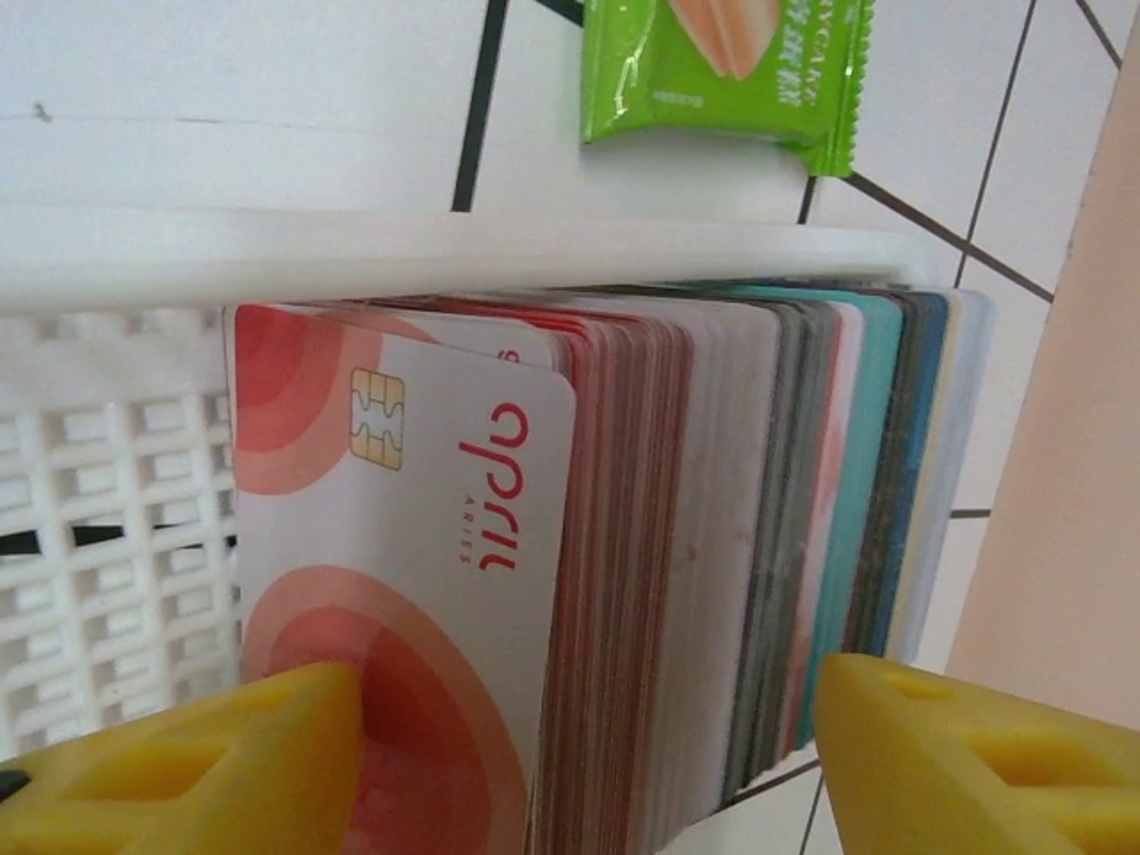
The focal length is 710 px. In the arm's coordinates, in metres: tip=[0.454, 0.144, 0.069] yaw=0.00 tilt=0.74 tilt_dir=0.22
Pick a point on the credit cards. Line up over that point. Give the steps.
Credit cards: at (588, 535)
Spot straight below the gripper: (585, 694)
Gap right in the picture ≈ -0.003 m
Gap up in the picture ≈ 0.026 m
Picture right, in the arm's axes = (cos(yaw), sin(yaw)) = (cos(0.00), sin(0.00)) = (1.000, 0.000)
Picture up, in the arm's axes = (-sin(yaw), cos(yaw)) = (0.000, 1.000)
Move = gap right * picture right + gap up * picture up = -0.003 * (1.000, 0.000) + 0.026 * (0.000, 1.000) = (-0.003, 0.026) m
Goal = tip + move = (0.454, 0.144) + (-0.003, 0.026) = (0.451, 0.170) m
Distance to move = sqrt((-0.003)^2 + 0.026^2) = 0.026 m
Already lined up (within 0.02 m)? 0.026 >= 0.02, so no
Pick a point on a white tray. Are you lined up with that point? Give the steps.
White tray: at (105, 497)
Spot straight below the gripper: (585, 694)
Gap right in the picture ≈ -0.043 m
Gap up in the picture ≈ 0.027 m
Picture right, in the arm's axes = (cos(yaw), sin(yaw)) = (cos(0.00), sin(0.00)) = (1.000, 0.000)
Picture up, in the arm's axes = (-sin(yaw), cos(yaw)) = (0.000, 1.000)
Move = gap right * picture right + gap up * picture up = -0.043 * (1.000, 0.000) + 0.027 * (0.000, 1.000) = (-0.043, 0.027) m
Goal = tip + move = (0.454, 0.144) + (-0.043, 0.027) = (0.411, 0.171) m
Distance to move = sqrt((-0.043)^2 + 0.027^2) = 0.051 m
Lined up (within 0.02 m)? 0.051 >= 0.02, so no
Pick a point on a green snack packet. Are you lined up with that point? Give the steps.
Green snack packet: at (722, 63)
Spot straight below the gripper: (585, 694)
Gap right in the picture ≈ 0.069 m
Gap up in the picture ≈ 0.088 m
Picture right, in the arm's axes = (cos(yaw), sin(yaw)) = (cos(0.00), sin(0.00)) = (1.000, 0.000)
Picture up, in the arm's axes = (-sin(yaw), cos(yaw)) = (0.000, 1.000)
Move = gap right * picture right + gap up * picture up = 0.069 * (1.000, 0.000) + 0.088 * (0.000, 1.000) = (0.069, 0.088) m
Goal = tip + move = (0.454, 0.144) + (0.069, 0.088) = (0.523, 0.232) m
Distance to move = sqrt(0.069^2 + 0.088^2) = 0.112 m
Lined up (within 0.02 m)? 0.112 >= 0.02, so no
